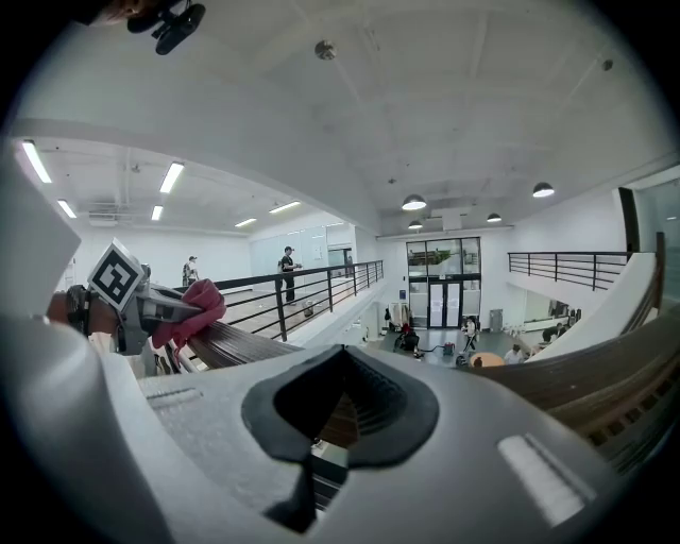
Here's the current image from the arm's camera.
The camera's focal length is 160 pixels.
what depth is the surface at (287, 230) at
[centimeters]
586 cm.
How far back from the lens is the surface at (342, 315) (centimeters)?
282 cm.
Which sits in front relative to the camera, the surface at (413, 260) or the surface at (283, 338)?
The surface at (283, 338).
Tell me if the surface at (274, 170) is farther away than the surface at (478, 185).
No.
